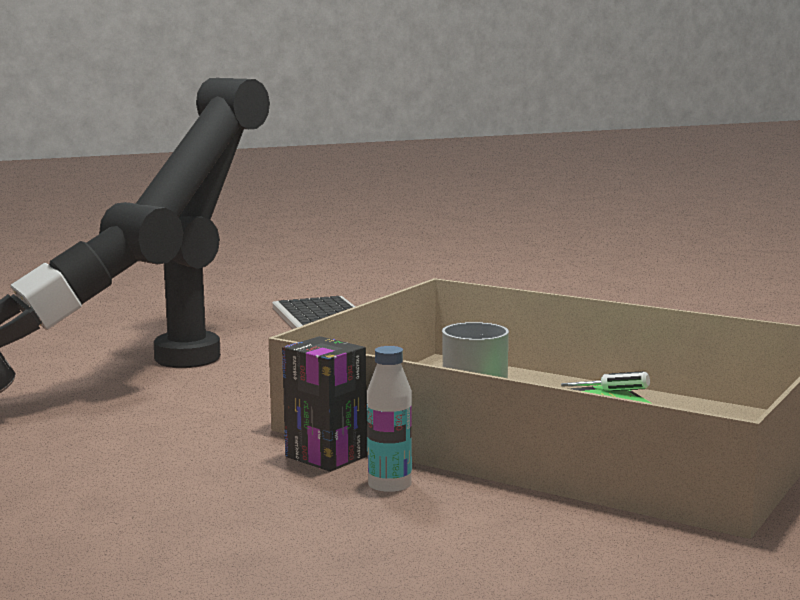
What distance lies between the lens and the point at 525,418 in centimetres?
125.7

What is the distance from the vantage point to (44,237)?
9.135 ft

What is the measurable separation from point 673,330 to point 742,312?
1.720 ft

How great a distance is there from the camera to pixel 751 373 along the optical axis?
1.520 m

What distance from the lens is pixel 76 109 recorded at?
174.24 inches

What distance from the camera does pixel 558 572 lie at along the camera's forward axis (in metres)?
1.079

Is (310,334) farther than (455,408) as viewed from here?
Yes

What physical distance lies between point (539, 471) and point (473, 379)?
0.403 ft

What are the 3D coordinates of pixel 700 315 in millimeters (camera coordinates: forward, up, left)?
(1541, -21, -398)

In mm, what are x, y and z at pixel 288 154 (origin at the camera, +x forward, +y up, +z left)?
(4509, 564, 432)

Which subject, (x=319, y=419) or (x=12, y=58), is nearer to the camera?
(x=319, y=419)

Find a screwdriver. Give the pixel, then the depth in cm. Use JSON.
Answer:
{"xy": [617, 381], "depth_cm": 148.7}

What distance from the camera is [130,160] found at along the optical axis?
4.338m

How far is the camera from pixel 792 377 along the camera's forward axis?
1.492 metres

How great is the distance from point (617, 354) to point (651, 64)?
4.139 meters

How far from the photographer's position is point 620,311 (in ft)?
5.254

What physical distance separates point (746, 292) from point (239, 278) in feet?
3.224
